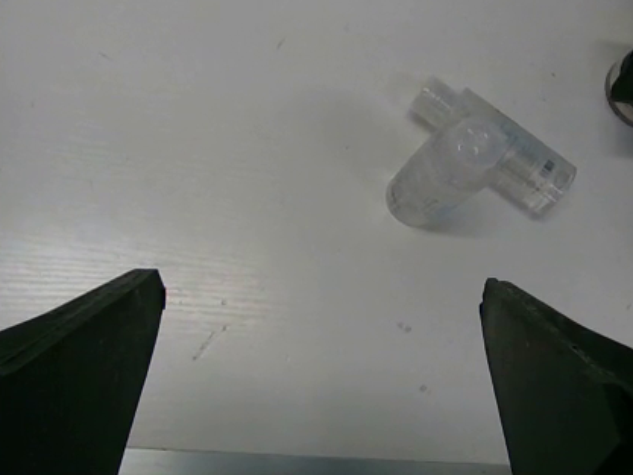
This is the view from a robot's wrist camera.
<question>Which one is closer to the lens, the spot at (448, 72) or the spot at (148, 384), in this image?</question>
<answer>the spot at (148, 384)</answer>
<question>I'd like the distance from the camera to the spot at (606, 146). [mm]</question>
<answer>428 millimeters</answer>
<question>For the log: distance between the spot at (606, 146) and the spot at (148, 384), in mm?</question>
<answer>357 millimeters</answer>
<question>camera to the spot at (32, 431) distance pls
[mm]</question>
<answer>90 millimeters</answer>
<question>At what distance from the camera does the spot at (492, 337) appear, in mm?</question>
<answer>139 millimeters</answer>
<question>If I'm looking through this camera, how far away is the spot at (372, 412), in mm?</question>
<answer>374 millimeters</answer>
